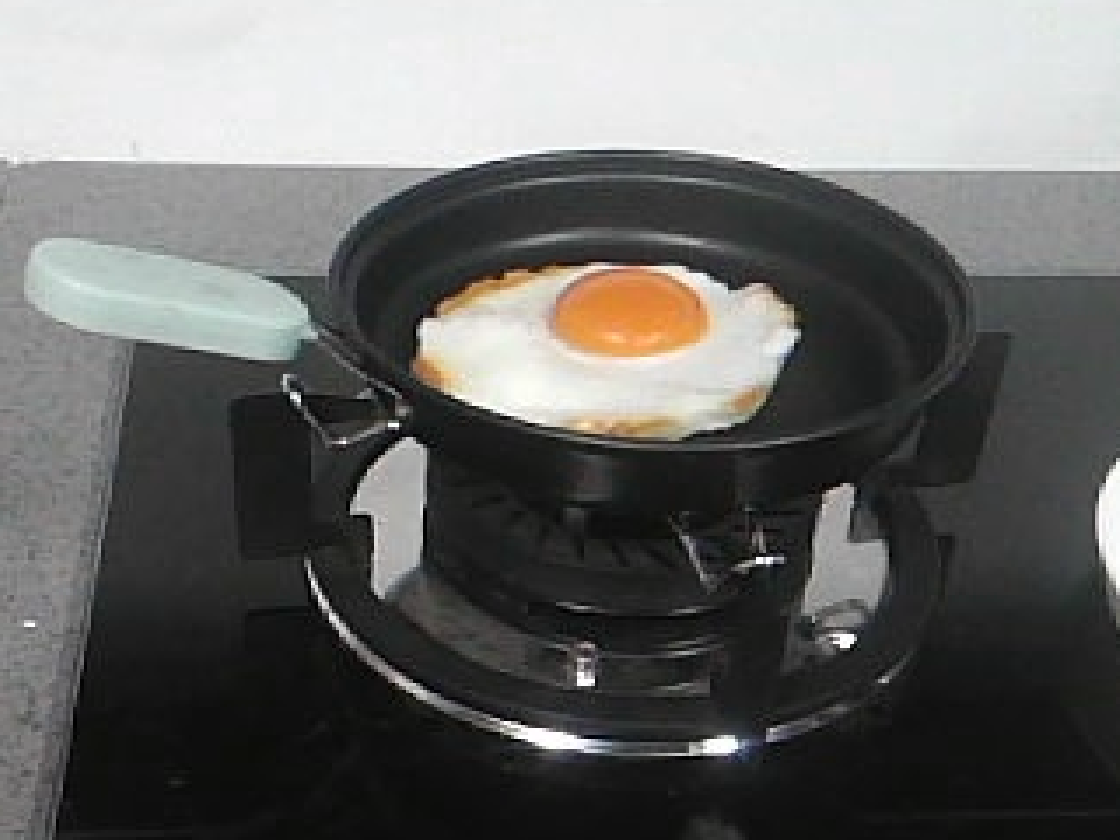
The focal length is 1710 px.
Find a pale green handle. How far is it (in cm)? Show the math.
Location: (106, 288)
Edges: (25, 275), (311, 328)
Size in the image = sqrt((311 - 25)^2 + (328 - 275)^2) = 291 px
Physical size: about 6.4 cm
Distance = focal length * physical size / size in the image = 1710 * 6.4 / 291 = 37.6 cm
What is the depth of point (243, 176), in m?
0.685
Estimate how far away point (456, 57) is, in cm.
67.7
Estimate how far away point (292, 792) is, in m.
0.415
